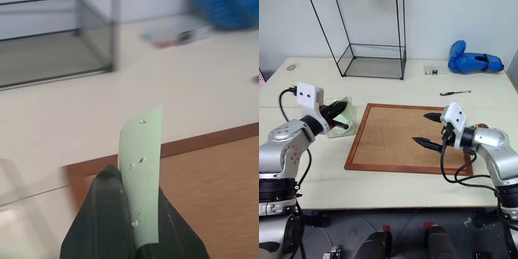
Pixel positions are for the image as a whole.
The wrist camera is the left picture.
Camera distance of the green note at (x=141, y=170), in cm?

8.0 centimetres

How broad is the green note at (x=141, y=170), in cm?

1.0 centimetres

